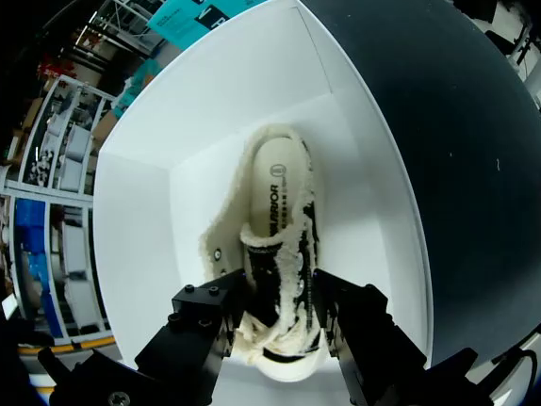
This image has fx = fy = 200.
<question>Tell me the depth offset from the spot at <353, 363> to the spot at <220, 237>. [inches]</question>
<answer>3.5</answer>
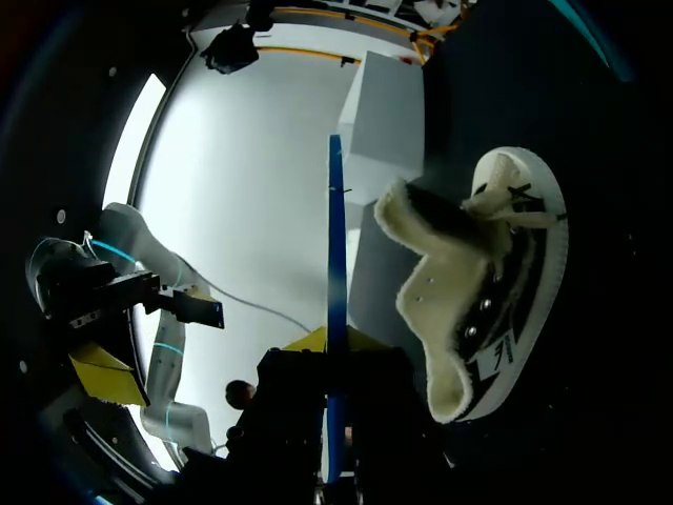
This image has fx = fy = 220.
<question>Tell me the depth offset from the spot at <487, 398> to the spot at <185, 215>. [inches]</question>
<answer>50.4</answer>
